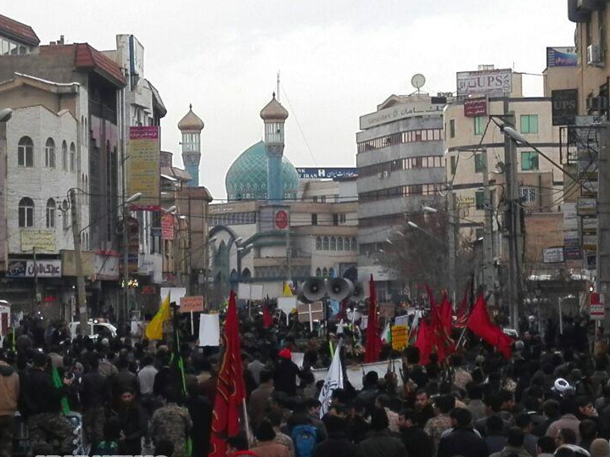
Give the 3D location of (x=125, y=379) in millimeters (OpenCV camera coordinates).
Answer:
(-2072, 1749, 20322)

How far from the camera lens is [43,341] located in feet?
148

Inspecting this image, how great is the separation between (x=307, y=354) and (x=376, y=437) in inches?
478

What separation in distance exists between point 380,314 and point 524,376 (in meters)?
36.8

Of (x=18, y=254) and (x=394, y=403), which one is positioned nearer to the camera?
(x=394, y=403)

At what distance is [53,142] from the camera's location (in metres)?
78.5

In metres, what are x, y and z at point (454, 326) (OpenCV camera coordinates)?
(3.11, 2.03, 36.41)

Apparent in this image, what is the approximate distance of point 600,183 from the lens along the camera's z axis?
38.1 meters

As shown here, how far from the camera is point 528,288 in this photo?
6072 cm

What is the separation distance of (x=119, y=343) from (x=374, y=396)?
15421mm

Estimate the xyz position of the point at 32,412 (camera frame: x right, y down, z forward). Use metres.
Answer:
(-2.99, 2.02, 19.29)

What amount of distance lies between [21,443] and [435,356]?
427 inches

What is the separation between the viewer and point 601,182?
37.3 m

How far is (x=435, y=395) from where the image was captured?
1794cm

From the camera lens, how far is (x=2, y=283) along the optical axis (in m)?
75.1

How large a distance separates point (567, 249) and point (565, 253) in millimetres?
1326

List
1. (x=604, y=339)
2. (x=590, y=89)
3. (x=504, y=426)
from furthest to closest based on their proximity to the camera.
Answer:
(x=590, y=89) → (x=604, y=339) → (x=504, y=426)

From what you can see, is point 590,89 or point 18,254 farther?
point 18,254

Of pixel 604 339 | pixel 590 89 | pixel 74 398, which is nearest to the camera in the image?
pixel 74 398

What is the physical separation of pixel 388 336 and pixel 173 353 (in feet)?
37.6

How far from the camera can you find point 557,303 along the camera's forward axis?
6401 cm

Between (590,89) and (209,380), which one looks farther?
(590,89)

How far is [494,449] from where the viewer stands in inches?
554
